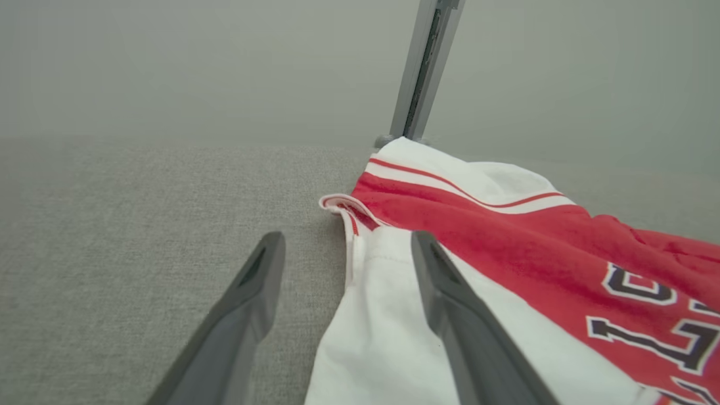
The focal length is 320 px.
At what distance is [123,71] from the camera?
519mm

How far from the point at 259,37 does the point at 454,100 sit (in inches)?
14.54

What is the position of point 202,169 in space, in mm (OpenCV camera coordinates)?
(-123, -26, 248)

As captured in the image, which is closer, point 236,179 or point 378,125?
point 236,179

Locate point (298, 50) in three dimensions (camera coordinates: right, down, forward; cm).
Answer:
(-10.3, -25.3, 54.5)

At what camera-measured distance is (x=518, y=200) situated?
234 mm

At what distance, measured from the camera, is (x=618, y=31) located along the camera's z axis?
0.589 metres

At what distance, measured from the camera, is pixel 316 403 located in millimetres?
109

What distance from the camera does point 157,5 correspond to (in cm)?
47.5

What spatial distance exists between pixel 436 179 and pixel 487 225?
0.056 metres

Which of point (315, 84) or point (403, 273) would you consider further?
point (315, 84)

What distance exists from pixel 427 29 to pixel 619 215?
434 millimetres

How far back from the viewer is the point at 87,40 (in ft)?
1.585

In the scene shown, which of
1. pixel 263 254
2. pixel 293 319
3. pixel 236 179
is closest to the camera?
pixel 263 254

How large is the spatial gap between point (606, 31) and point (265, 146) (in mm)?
664

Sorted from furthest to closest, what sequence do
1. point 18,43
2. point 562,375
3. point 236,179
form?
point 18,43
point 236,179
point 562,375

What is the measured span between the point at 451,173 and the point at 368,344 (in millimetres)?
156

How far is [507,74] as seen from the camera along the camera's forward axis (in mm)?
614

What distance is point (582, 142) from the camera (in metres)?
0.730

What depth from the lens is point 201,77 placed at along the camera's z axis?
54.5 centimetres

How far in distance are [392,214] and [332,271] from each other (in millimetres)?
53

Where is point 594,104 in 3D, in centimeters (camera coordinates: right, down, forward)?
(49.2, -20.5, 67.4)

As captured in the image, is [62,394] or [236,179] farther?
[236,179]
